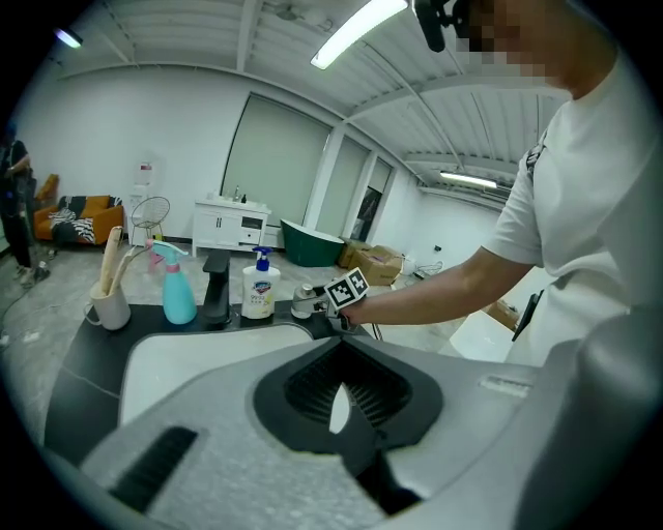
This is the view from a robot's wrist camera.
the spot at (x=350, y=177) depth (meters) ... 3.14
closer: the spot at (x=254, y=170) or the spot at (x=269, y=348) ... spot at (x=269, y=348)
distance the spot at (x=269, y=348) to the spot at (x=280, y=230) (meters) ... 2.63
